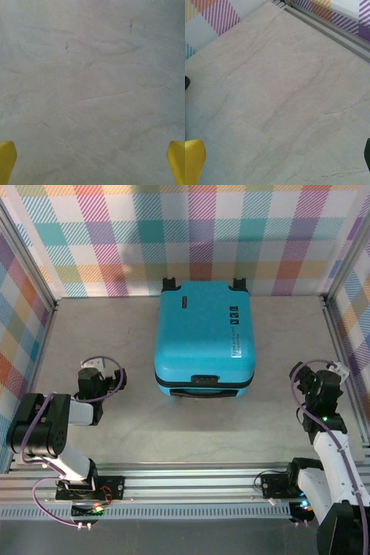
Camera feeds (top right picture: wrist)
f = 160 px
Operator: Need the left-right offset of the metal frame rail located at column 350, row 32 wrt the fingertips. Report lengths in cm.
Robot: right: 15.5
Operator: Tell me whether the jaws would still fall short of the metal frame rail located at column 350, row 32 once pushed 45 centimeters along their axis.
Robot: no
